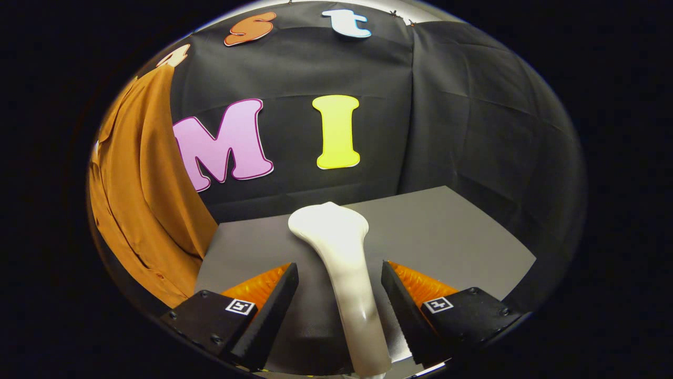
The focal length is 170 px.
Prompt: Of the two, the worktop seen at (446,231) and the steamer seen at (342,263), which one is farther back?
Response: the worktop

Prompt: Would you say the point at (220,111) or the point at (286,219) is farther from the camera?
Response: the point at (220,111)

Prompt: Camera distance of the point at (246,270) (mm)?
Response: 190 millimetres

Prompt: I'm checking: the point at (327,130) further than 900 millimetres from the camera?
Response: nope

